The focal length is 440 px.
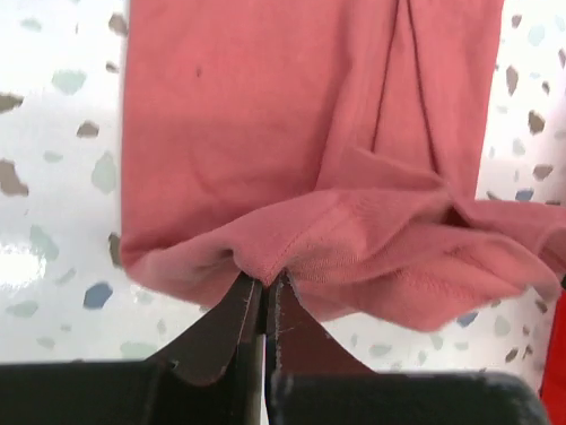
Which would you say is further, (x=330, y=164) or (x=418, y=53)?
(x=418, y=53)

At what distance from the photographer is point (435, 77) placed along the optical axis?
0.928ft

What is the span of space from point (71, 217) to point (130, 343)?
0.075m

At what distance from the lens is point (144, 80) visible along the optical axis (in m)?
0.227

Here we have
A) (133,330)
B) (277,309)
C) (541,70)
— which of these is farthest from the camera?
(541,70)

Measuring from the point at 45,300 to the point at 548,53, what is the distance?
37.4 centimetres

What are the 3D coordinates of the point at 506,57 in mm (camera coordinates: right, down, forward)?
(161, -112, 310)

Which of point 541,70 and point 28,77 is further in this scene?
point 541,70

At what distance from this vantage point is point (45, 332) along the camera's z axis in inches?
8.93

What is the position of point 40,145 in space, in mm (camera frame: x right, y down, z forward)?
(-119, -33, 215)

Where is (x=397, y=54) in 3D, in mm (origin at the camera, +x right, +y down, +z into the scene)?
(71, -99, 272)

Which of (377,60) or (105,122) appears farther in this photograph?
(377,60)

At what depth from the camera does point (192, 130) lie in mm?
237

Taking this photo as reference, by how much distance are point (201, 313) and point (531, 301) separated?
26.3 centimetres

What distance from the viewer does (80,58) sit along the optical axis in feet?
0.711

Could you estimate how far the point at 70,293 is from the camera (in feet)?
0.750

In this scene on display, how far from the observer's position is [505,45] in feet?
1.011

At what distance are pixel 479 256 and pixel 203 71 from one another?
166mm

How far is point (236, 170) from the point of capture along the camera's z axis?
24.5 cm

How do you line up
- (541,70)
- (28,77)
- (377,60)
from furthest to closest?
(541,70) → (377,60) → (28,77)

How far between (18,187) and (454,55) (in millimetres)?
273

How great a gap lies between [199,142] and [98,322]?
0.109 meters

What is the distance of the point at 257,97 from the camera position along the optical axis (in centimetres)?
24.6
